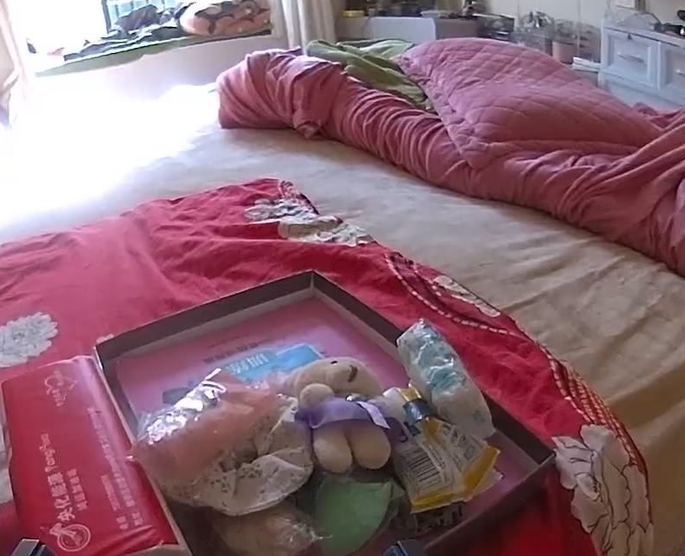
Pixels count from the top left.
**For this image, determine the depth of the cream teddy bear near (335, 411).**
28.1 cm

**Has the green tissue pack near (440, 363) got more than 15 cm of space between it and the camera? (yes/no)**
Yes

**How far from the camera would you say the floral cloth near (249, 476) is?**
26.7 cm

**Taking the crumpled pink quilt near (540, 159) as the closer one, how much farther is point (66, 44)?**
213.2 cm

**Say whether the shallow dark box near (327, 285) sits closer to the lens than point (472, 228) does. (yes/no)**
Yes

**what depth is the red tissue pack near (88, 454) at**
24.5 cm

